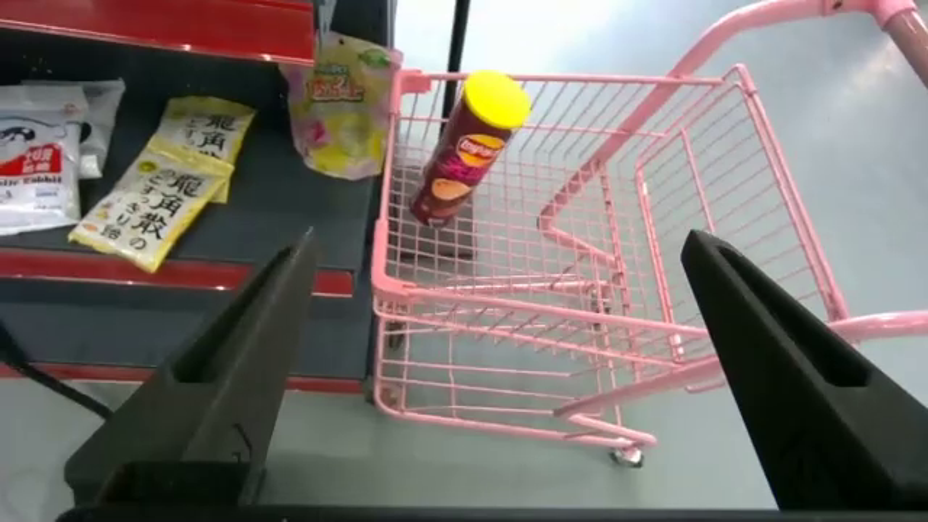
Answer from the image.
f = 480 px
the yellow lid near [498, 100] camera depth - 46.5 centimetres.
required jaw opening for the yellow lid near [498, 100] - 6.9 centimetres.
